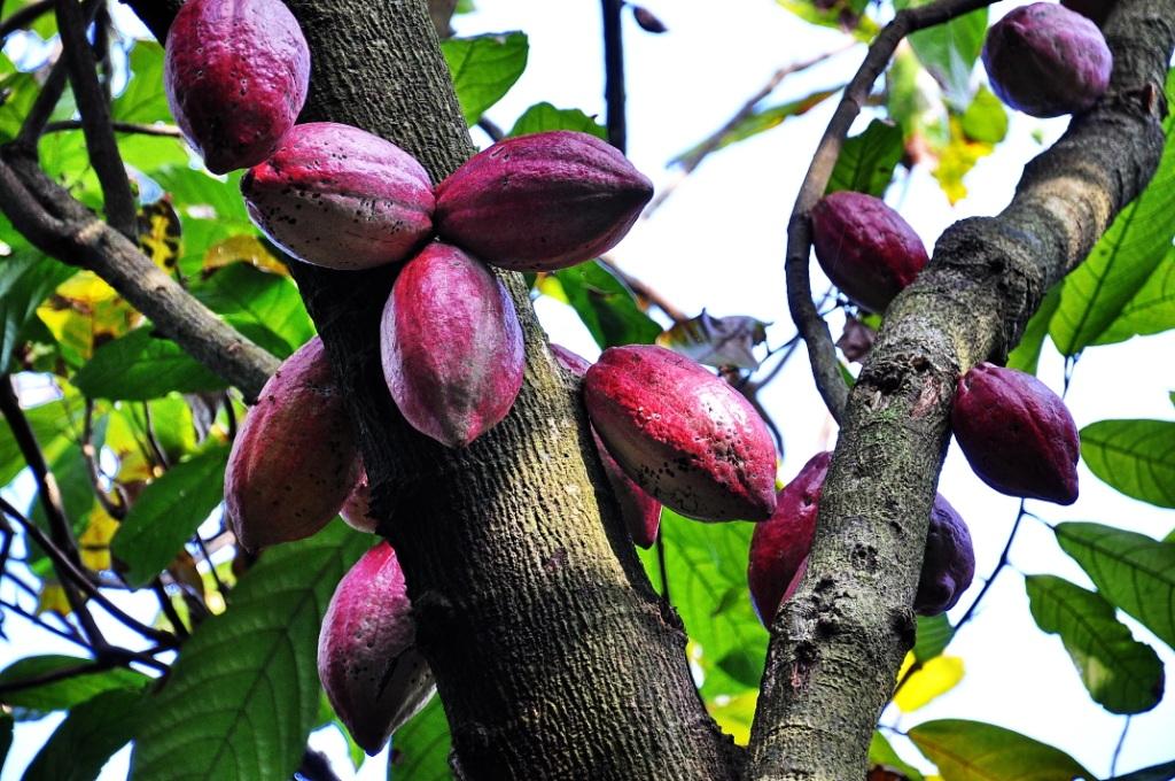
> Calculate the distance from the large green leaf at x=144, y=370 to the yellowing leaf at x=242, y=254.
0.23m.
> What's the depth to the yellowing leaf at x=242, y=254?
2.08m.
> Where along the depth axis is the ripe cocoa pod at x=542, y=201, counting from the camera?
1.39m.
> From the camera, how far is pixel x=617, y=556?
1.38m.
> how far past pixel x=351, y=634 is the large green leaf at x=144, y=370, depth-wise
0.42m.
